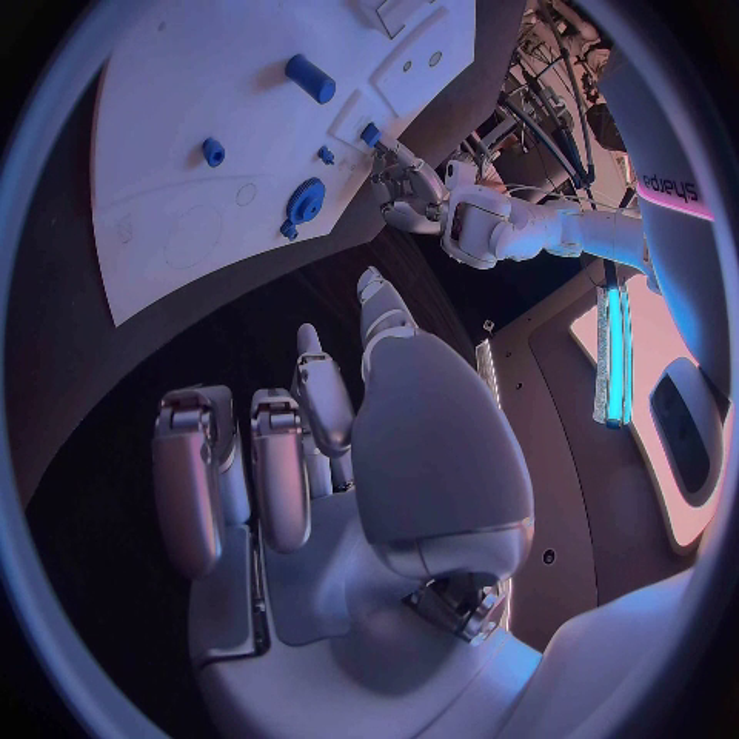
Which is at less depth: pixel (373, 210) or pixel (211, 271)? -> It looks like pixel (211, 271) is nearer.
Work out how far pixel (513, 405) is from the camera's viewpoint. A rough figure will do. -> It's roughly 1897 mm from the lens.
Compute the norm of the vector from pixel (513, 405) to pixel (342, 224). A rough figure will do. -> Somewhere around 2279 mm.
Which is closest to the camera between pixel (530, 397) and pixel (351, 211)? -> Pixel (351, 211) is in front.
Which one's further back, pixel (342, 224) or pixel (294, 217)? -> I think pixel (342, 224).
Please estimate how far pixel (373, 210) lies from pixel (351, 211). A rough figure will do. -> Roughly 136 mm.
